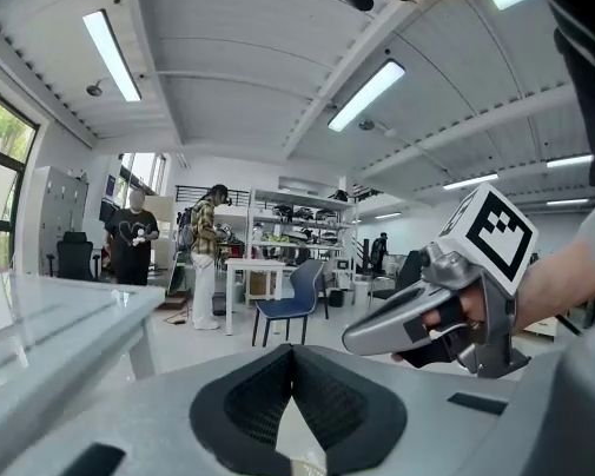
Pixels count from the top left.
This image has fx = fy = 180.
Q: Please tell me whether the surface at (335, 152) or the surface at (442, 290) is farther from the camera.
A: the surface at (335, 152)
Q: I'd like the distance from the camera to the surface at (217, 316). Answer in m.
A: 2.10 m
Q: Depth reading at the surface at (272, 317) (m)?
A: 1.18 m
